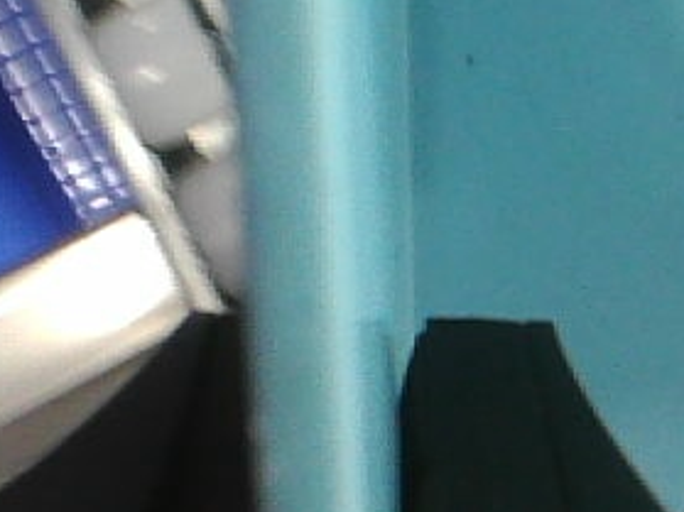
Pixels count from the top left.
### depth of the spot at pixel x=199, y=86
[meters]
It's 0.250 m away.

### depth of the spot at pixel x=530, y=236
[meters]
It's 0.201 m away.

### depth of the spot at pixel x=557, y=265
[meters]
It's 0.202 m away.

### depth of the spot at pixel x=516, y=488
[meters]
It's 0.091 m away.

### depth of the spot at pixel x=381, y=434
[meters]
It's 0.092 m away.

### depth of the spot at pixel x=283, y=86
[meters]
It's 0.091 m away.

